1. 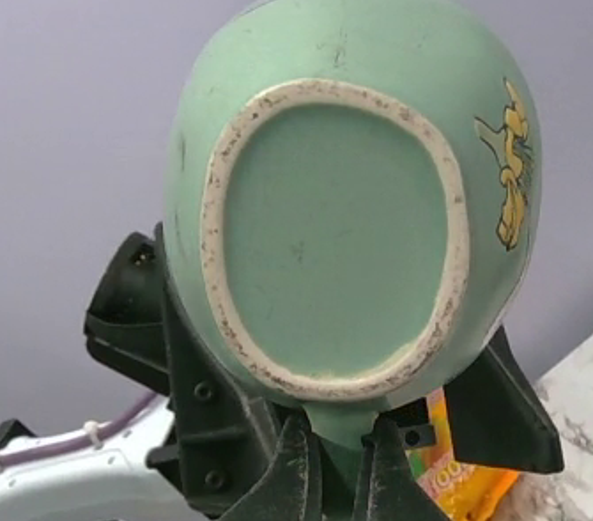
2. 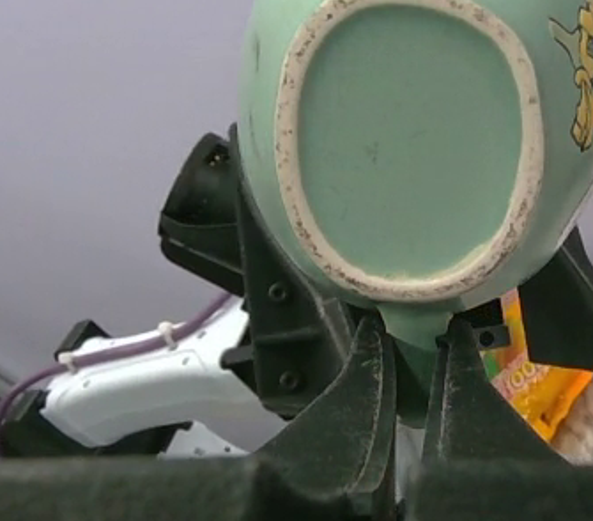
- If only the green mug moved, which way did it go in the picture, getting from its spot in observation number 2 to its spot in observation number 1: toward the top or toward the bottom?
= toward the bottom
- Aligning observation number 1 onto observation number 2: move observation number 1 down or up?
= up
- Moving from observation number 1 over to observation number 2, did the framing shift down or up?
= down
